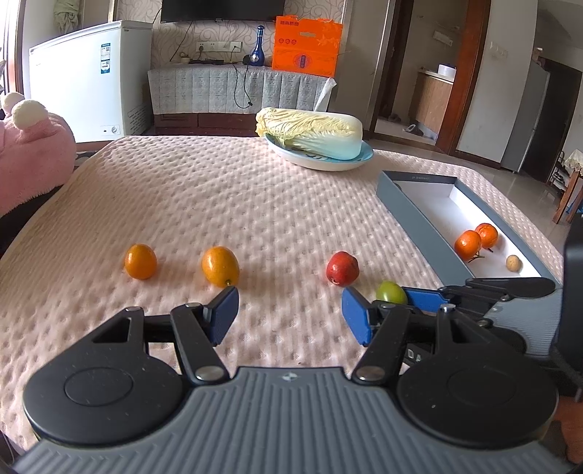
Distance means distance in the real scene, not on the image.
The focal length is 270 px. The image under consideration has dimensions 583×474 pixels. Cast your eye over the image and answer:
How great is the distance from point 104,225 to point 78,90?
1681 millimetres

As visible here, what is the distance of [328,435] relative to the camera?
0.133 ft

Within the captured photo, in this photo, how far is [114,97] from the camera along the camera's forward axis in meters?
1.268

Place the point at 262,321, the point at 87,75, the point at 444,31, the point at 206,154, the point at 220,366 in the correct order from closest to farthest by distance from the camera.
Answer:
the point at 220,366, the point at 262,321, the point at 206,154, the point at 87,75, the point at 444,31

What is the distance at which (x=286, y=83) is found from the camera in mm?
1553

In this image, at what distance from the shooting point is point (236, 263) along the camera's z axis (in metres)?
0.234

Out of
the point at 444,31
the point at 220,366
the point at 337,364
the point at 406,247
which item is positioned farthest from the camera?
the point at 444,31

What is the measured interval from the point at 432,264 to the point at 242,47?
2082 mm

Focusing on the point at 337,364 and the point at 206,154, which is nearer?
the point at 337,364

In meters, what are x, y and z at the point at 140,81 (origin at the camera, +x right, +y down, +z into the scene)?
(-1.045, -1.027, 1.484)

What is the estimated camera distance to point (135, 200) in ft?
1.045

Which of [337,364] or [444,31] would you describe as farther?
[444,31]

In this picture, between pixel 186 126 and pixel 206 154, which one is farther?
pixel 186 126

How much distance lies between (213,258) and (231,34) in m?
2.099

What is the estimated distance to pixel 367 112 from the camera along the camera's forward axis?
2.096 metres

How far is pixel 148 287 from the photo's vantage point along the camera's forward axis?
0.720 ft

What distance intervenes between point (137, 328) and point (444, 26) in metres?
4.211

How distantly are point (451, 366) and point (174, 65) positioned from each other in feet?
7.068

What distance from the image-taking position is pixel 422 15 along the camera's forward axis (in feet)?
7.823

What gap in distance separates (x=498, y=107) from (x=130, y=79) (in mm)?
3351

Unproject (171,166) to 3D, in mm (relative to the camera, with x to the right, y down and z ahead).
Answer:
(-194, -101, 405)

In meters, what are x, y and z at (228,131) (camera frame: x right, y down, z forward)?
(-0.419, -0.652, 1.718)

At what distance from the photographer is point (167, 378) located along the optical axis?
54 millimetres
